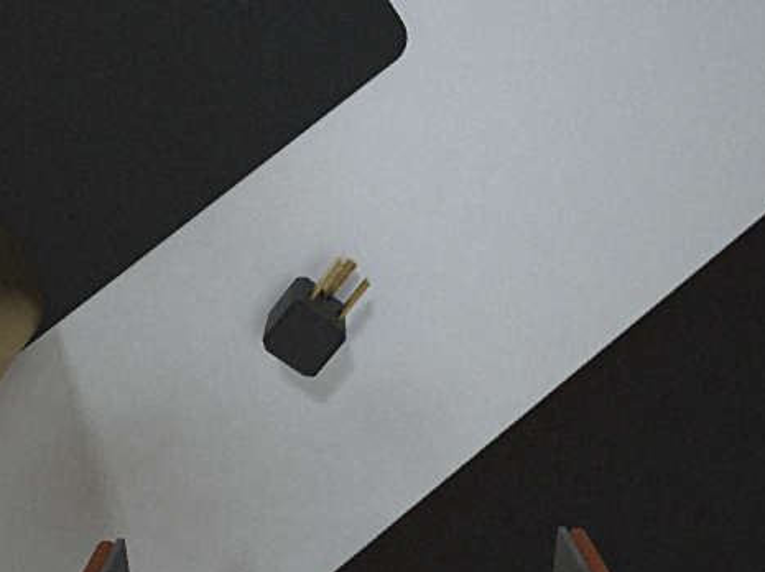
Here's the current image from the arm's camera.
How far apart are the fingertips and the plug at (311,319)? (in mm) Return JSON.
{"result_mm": 87}
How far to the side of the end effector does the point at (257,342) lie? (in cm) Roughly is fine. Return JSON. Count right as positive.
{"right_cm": -3}
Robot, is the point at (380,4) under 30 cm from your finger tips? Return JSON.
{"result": true}
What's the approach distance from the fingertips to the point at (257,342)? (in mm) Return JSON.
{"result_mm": 115}
